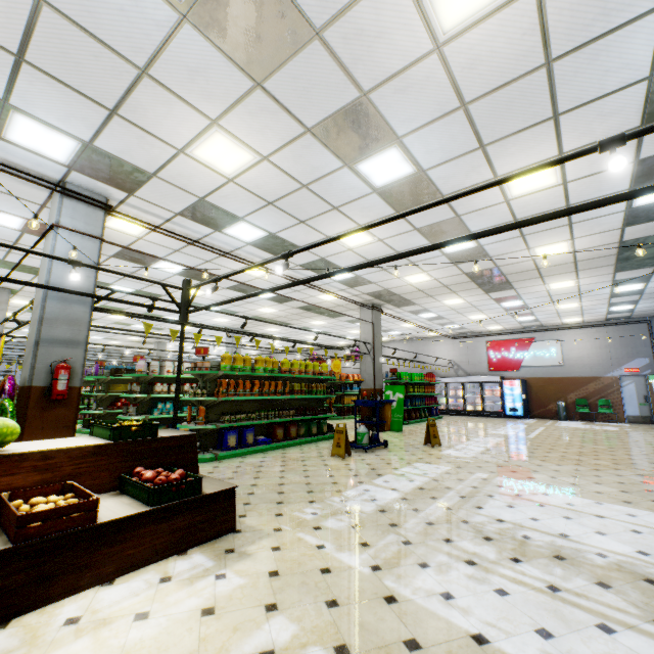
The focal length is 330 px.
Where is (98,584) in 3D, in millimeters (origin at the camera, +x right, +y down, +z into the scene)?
(-1820, 2048, 2605)

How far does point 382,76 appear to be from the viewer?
368 centimetres

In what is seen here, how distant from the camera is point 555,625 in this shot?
2.19 meters

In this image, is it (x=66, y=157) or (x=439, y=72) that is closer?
(x=439, y=72)

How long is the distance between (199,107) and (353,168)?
2.31 m

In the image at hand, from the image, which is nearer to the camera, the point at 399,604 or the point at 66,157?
the point at 399,604

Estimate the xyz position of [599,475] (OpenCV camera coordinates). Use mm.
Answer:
(5029, 2746, 6039)

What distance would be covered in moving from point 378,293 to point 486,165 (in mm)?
7112

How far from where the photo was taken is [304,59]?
138 inches

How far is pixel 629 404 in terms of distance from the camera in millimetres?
15656

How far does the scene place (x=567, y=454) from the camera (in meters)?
8.04

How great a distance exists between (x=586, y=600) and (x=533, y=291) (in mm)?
11267

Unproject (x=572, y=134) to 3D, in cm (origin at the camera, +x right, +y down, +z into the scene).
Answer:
(338, -265, 450)

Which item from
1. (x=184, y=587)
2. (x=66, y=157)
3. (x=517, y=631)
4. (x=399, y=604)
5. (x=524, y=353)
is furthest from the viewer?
(x=524, y=353)

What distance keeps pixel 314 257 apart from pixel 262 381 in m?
3.59

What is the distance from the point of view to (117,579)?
2682 millimetres

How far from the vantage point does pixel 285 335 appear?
21828 mm

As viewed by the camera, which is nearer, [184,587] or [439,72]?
[184,587]

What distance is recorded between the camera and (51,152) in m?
4.91

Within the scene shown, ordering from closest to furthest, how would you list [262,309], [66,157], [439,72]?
[439,72]
[66,157]
[262,309]

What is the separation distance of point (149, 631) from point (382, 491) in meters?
3.60

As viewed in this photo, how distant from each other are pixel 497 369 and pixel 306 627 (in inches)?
786

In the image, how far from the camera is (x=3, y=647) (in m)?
1.98
